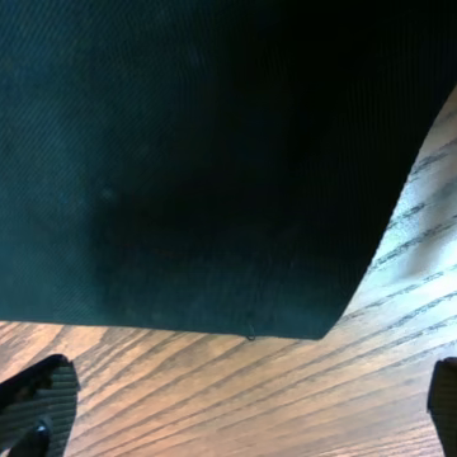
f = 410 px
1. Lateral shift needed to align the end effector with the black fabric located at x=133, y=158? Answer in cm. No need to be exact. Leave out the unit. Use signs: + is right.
-3
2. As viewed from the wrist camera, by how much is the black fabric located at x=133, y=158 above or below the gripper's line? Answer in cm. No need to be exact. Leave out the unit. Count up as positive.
+5
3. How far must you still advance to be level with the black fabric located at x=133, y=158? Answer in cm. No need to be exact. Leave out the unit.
2
